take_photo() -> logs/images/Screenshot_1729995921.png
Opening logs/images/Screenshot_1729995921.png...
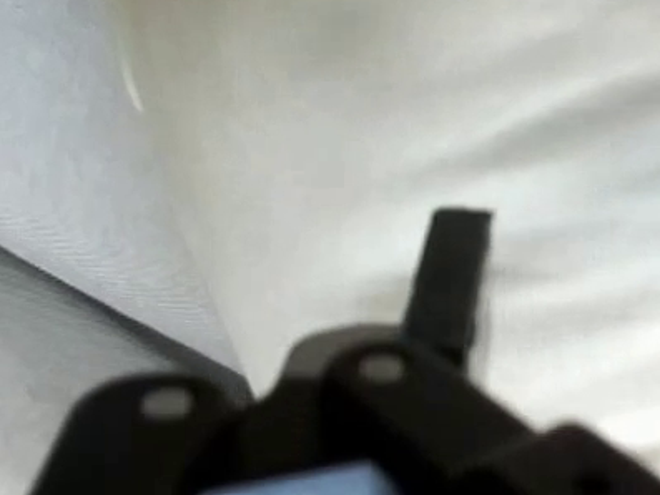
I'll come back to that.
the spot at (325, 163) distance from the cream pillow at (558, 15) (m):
0.051
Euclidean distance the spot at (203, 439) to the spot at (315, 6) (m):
0.119
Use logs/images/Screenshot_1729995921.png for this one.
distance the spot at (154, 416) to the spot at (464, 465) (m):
0.029
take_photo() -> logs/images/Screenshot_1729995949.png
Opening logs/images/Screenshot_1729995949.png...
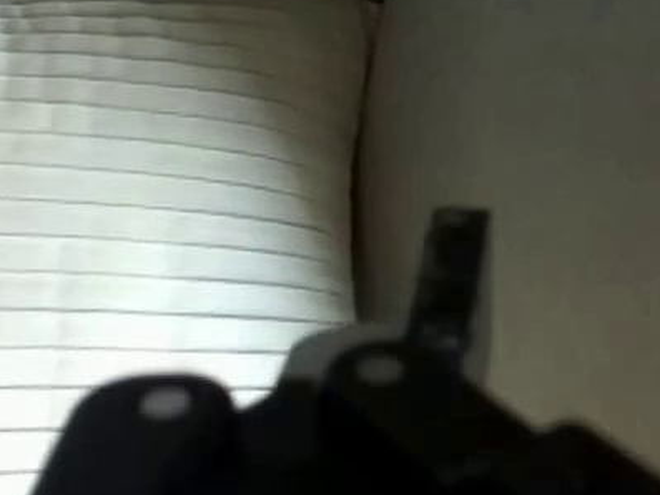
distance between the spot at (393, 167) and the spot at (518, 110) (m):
0.079
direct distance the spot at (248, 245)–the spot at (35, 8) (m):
0.126
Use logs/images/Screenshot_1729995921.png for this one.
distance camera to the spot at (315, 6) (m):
0.212
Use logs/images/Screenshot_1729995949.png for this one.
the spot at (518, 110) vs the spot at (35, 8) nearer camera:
spot at (518, 110)
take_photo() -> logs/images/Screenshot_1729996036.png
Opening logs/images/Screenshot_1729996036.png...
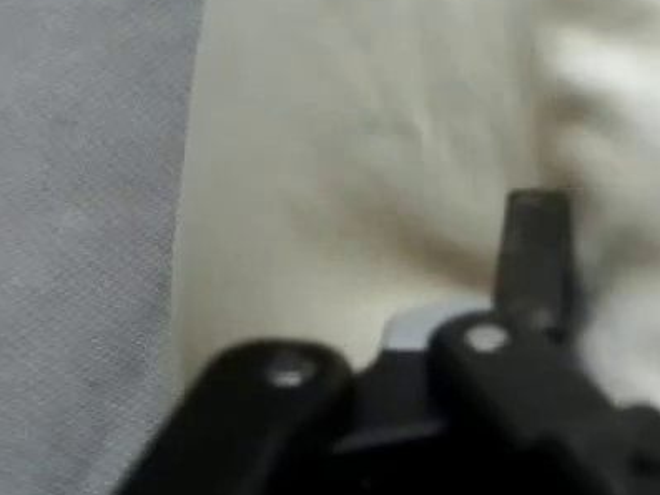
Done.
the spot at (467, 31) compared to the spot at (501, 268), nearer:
spot at (501, 268)
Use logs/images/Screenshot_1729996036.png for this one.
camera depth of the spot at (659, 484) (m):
0.090
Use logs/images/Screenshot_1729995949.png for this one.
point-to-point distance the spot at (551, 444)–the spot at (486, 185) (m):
0.310
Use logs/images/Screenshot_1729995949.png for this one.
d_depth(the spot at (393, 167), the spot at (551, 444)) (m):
0.361
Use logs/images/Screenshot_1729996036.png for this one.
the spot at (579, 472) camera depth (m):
0.092
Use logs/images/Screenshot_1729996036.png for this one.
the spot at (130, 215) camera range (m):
0.440
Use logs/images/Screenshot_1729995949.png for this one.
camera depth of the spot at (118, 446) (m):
0.108
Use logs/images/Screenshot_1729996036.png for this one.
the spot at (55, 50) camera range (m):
0.456
